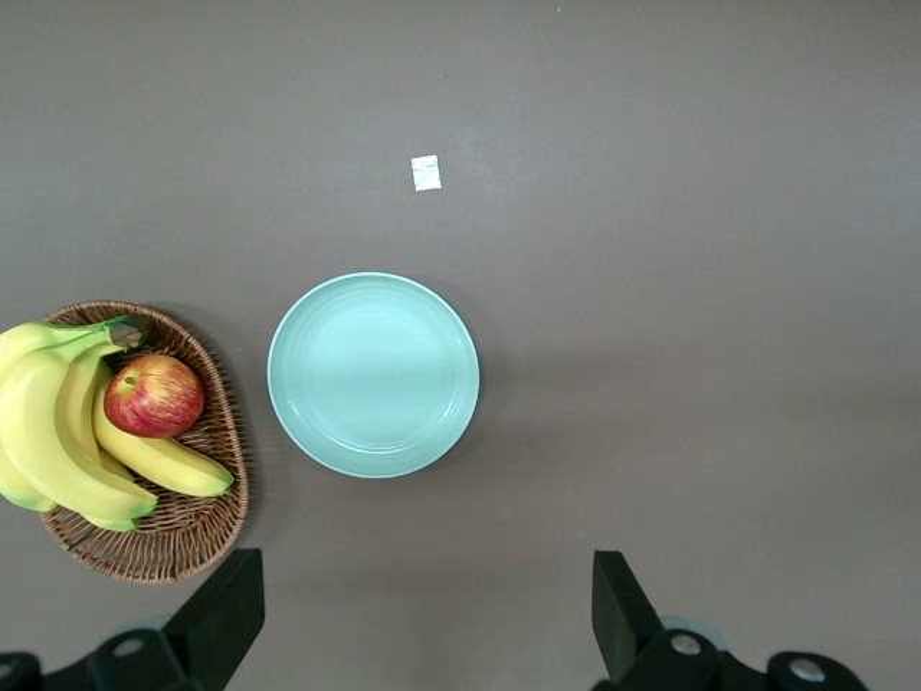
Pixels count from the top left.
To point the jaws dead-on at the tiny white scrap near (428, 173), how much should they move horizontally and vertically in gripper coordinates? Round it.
Left: 2cm and up: 20cm.
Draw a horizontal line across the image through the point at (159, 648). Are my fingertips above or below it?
Above.
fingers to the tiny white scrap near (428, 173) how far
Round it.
Approximately 42cm.
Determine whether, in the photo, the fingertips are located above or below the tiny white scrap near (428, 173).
Below.
